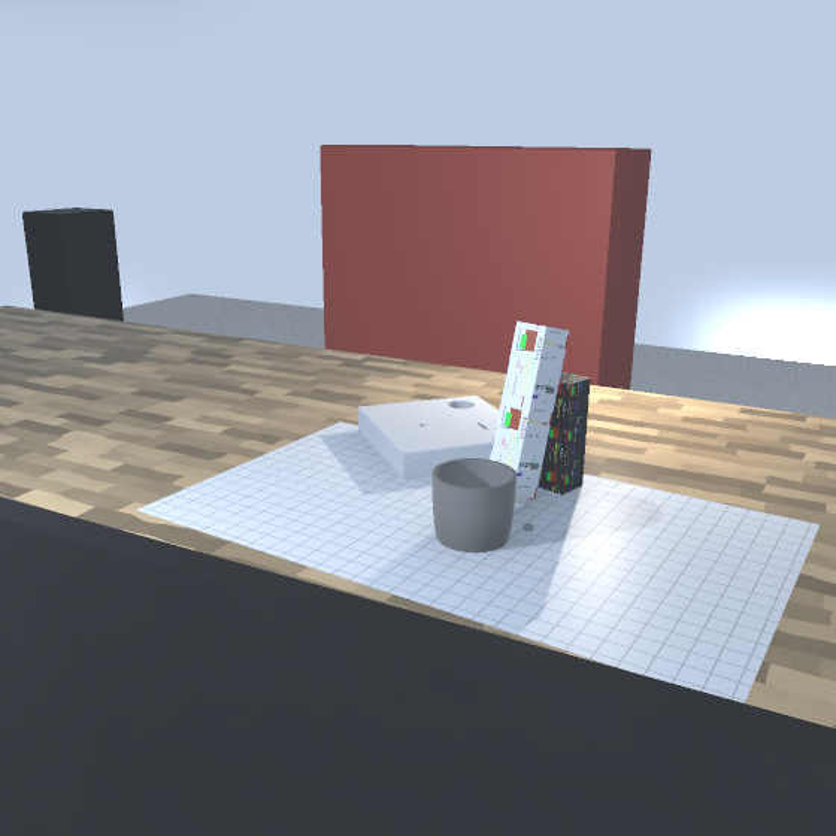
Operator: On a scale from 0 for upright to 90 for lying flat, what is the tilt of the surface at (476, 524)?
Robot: 4°
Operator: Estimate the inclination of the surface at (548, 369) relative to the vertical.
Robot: 0°
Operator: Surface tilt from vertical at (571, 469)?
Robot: 0°
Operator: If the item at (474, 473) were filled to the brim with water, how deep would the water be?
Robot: 2.6 inches
